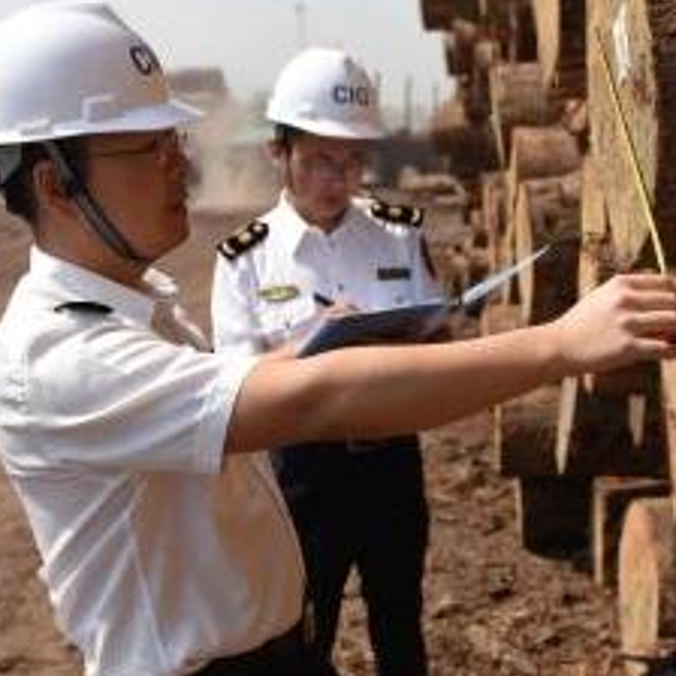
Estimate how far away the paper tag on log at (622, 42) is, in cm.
221.2
